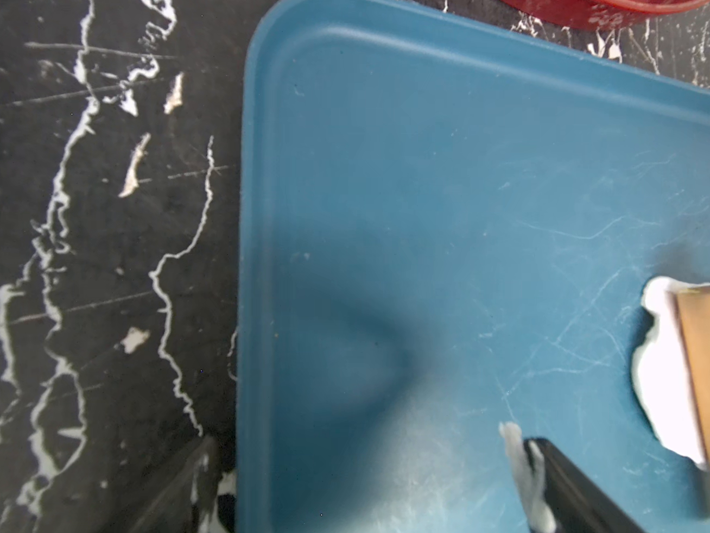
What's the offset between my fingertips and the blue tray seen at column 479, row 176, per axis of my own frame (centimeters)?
Move 4.1 cm right, 4.8 cm up and 7.6 cm forward.
